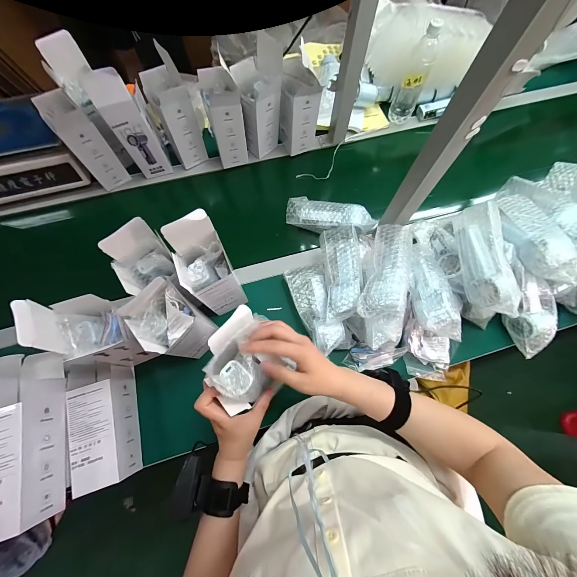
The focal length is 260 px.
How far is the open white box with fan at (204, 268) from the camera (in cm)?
46.6
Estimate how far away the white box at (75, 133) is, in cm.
59.6
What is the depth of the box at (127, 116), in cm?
59.2
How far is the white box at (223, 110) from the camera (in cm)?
62.7
